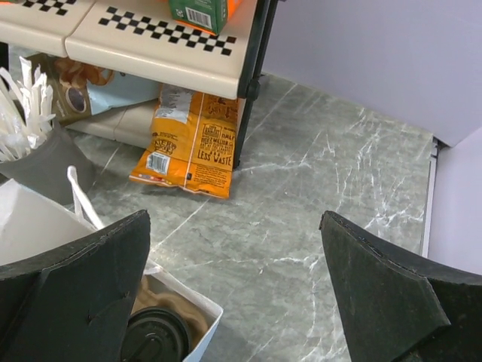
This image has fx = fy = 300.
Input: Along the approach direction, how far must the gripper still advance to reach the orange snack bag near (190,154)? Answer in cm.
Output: 28.0
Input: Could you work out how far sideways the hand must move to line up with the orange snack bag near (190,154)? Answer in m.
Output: 0.095 left
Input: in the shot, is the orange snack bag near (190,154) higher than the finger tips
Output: yes
